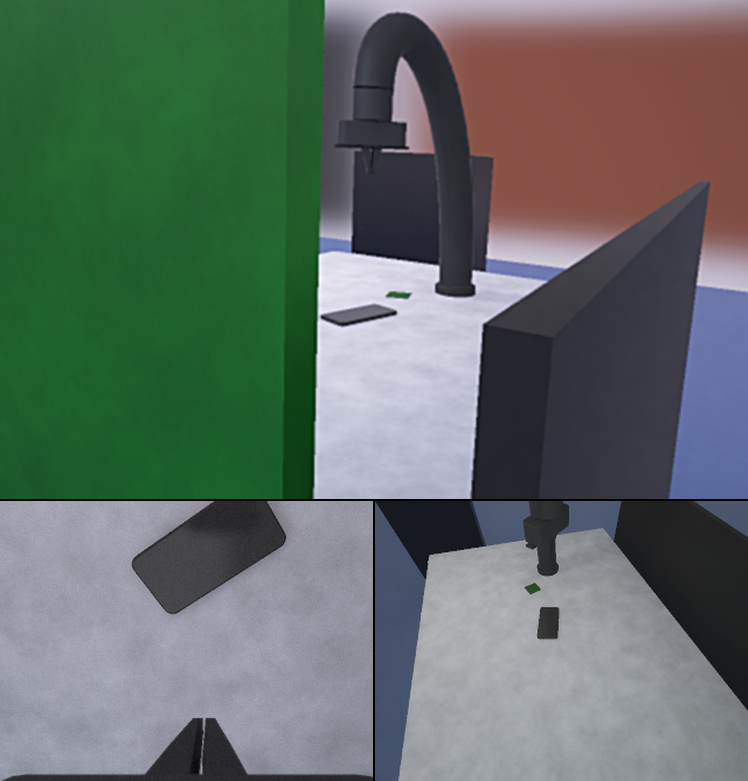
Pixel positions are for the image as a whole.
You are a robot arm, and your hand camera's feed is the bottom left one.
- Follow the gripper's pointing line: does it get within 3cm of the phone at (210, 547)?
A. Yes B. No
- A. Yes
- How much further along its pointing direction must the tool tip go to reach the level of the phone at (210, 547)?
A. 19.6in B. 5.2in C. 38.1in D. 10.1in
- D. 10.1in
